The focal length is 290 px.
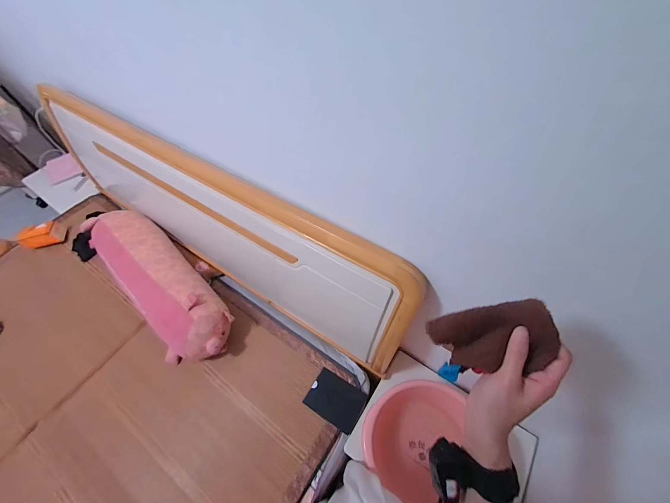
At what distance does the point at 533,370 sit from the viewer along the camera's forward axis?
0.309 m

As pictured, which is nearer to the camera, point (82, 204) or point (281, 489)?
point (281, 489)

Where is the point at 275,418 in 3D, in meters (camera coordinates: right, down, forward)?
(-0.205, 0.575, 0.996)

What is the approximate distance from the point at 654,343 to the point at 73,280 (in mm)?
1948

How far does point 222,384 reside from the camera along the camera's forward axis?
1.050m

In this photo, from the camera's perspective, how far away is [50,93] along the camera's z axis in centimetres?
117.1

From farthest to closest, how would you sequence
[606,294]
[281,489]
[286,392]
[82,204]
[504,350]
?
[82,204] → [286,392] → [281,489] → [606,294] → [504,350]

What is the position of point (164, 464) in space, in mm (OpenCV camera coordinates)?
(-557, 695, 940)

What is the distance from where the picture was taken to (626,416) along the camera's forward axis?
57.5 cm

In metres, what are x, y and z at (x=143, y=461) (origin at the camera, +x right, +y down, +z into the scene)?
(-0.629, 0.687, 0.945)

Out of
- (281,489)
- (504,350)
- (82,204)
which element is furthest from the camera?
(82,204)

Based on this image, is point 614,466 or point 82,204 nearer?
point 614,466

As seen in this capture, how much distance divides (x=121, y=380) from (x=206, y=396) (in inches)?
13.10

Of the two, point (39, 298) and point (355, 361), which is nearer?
point (355, 361)

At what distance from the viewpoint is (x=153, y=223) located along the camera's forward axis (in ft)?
4.302

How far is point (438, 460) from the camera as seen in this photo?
33.4 cm

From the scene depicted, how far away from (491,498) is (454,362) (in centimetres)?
13.4

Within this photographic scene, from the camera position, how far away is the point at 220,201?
42.94 inches

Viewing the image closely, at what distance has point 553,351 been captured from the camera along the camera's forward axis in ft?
0.980

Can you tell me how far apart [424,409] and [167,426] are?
87.3 centimetres

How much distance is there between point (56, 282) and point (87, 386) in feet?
1.828

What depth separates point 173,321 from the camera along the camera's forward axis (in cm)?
107.1

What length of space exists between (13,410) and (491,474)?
1.647 m
